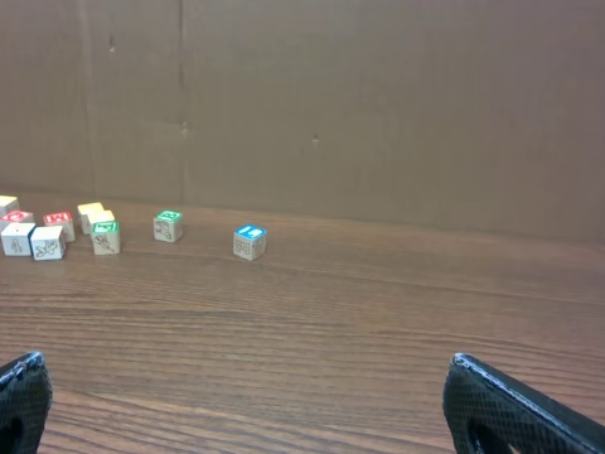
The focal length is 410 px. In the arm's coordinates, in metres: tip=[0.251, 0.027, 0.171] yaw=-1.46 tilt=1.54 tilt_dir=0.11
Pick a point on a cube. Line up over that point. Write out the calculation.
Cube: pixel (250, 235)
Where the gripper would land: below the picture
Offset right in the picture ≈ 0.012 m
Offset up in the picture ≈ 0.367 m
Picture right, in the arm's axes = (cos(yaw), sin(yaw)) = (cos(-1.46), sin(-1.46)) = (0.111, -0.994)
Picture up, in the arm's axes = (-sin(yaw), cos(yaw)) = (0.994, 0.111)
Move = offset right * picture right + offset up * picture up = 0.012 * (0.111, -0.994) + 0.367 * (0.994, 0.111) = (0.366, 0.029) m
Target = tip + move = (0.251, 0.027) + (0.366, 0.029) = (0.617, 0.056) m
Distance to move = sqrt(0.366^2 + 0.029^2) = 0.367 m
Lined up before moving (within 0.02 m)? 0.367 >= 0.02, so no
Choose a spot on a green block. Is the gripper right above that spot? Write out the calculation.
Green block: pixel (170, 216)
Where the gripper would land: below the picture
Offset right in the picture ≈ -0.091 m
Offset up in the picture ≈ 0.410 m
Picture right, in the arm's axes = (cos(yaw), sin(yaw)) = (cos(-1.46), sin(-1.46)) = (0.111, -0.994)
Picture up, in the arm's axes = (-sin(yaw), cos(yaw)) = (0.994, 0.111)
Move = offset right * picture right + offset up * picture up = -0.091 * (0.111, -0.994) + 0.410 * (0.994, 0.111) = (0.397, 0.136) m
Target = tip + move = (0.251, 0.027) + (0.397, 0.136) = (0.648, 0.163) m
Distance to move = sqrt(0.397^2 + 0.136^2) = 0.420 m
Lined up (within 0.02 m)? 0.420 >= 0.02, so no
